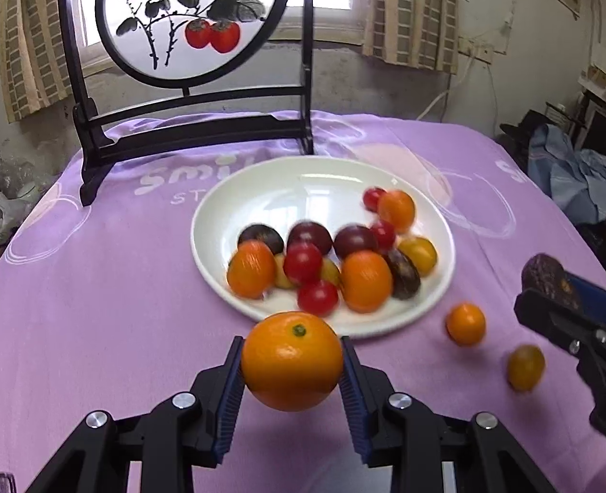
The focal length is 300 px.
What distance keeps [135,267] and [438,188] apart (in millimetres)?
383

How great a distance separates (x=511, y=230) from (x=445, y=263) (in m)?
0.174

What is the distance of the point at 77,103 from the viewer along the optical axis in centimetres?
30.7

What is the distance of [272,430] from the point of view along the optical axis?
0.169m

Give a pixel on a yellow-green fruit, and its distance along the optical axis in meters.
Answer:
(526, 367), 0.173 meters

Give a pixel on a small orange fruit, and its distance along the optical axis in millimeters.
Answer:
[466, 324], 207 millimeters

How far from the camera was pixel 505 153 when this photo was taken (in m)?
0.505

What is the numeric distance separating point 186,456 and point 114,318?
0.214 m

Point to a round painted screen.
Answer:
(195, 19)

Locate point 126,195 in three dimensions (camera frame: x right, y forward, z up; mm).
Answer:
(-242, 354, 75)

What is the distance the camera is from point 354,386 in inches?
3.33

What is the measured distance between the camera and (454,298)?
0.255 metres

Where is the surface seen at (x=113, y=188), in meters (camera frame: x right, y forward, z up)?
(-0.286, 0.377, 0.095)

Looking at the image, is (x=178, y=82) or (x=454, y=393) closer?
(x=454, y=393)

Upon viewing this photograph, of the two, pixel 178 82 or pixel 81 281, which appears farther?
pixel 178 82

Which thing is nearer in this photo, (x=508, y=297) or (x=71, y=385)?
(x=71, y=385)

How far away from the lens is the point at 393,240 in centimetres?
26.9

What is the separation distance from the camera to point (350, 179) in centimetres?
36.2

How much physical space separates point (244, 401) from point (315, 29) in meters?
1.037

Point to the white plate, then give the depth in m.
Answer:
(228, 199), 0.316 m

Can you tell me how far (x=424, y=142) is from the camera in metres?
0.474
